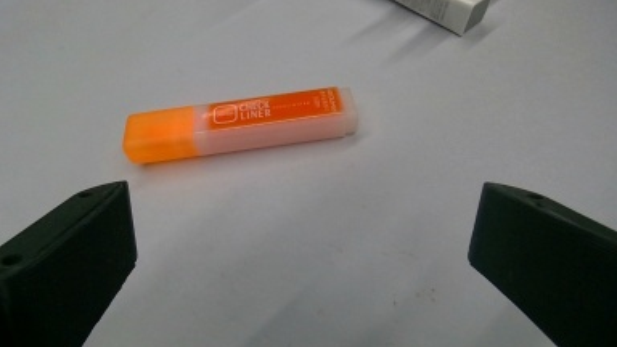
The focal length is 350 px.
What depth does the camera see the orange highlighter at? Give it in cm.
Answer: 17.0cm
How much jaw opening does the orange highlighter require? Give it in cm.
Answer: 2.6cm
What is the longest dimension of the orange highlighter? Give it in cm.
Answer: 11.5cm
